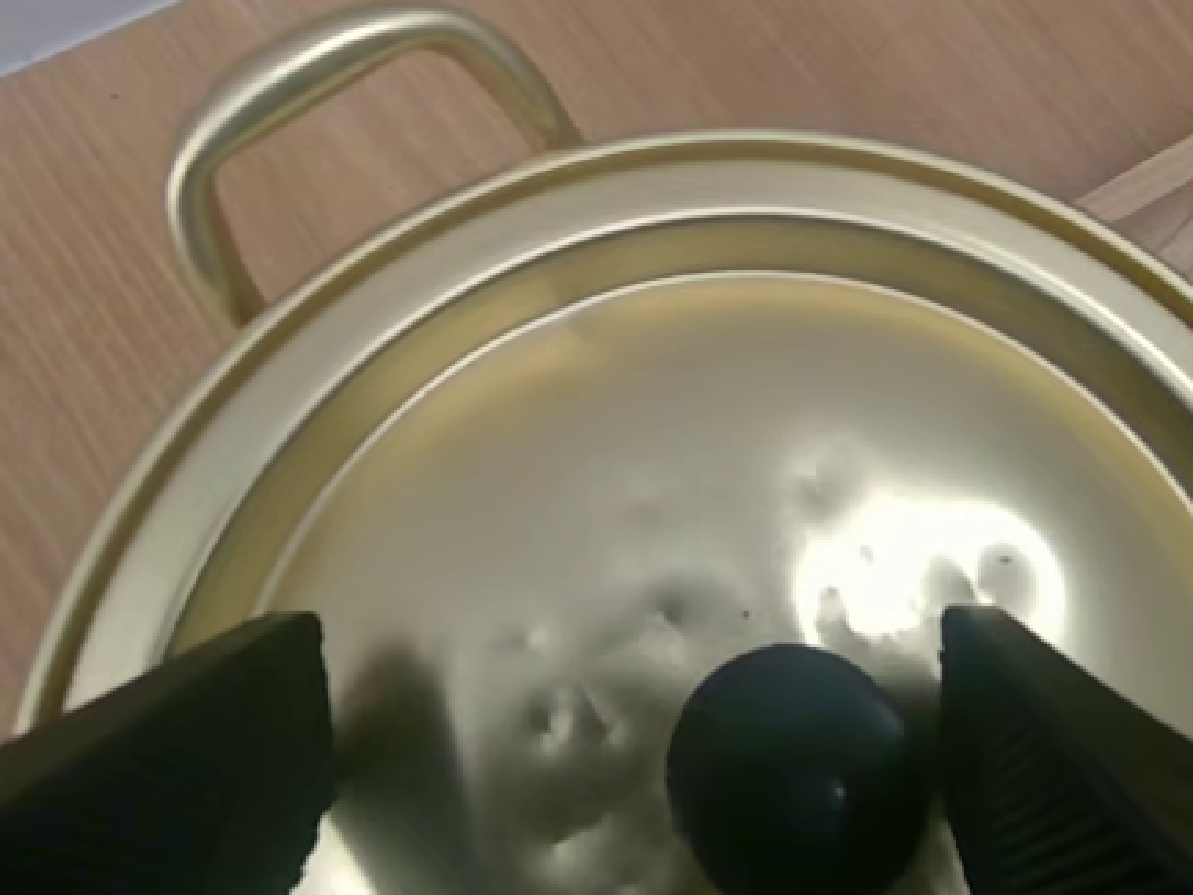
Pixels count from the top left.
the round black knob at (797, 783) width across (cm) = 3
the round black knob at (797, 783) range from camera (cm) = 10
